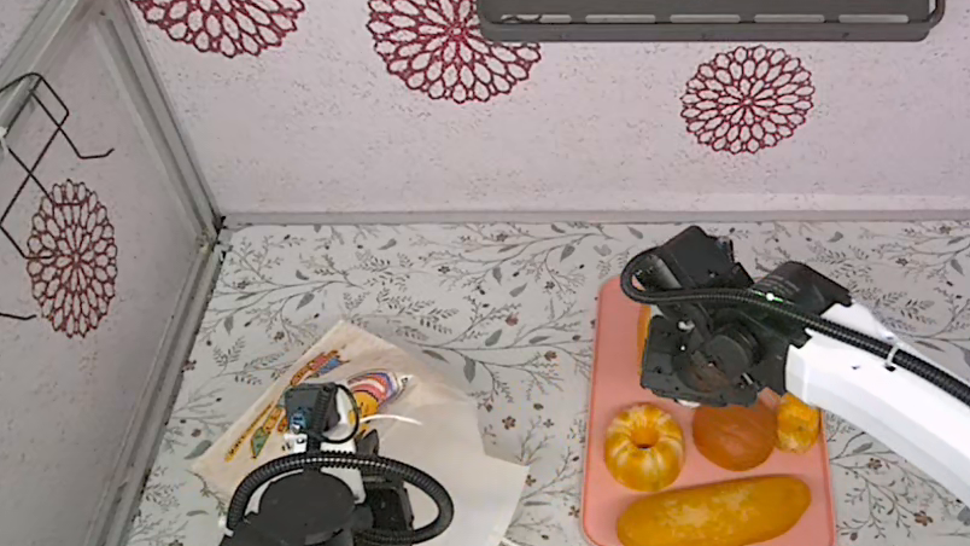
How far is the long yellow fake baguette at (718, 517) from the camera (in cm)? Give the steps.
Real size ≈ 20.7 cm
Edges: (622, 541), (813, 493)
Size in pixels = √((813 - 622)² + (541 - 493)²) = 197 px
Focal length ≈ 900 px
Depth = focal length × real size / size in pixels = 900 × 20.7 / 197 = 94.6 cm
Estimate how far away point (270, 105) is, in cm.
114.0
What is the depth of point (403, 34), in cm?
106.5
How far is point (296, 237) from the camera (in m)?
1.227
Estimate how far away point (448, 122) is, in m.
1.167
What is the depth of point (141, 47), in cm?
105.4
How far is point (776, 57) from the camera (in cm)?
110.0
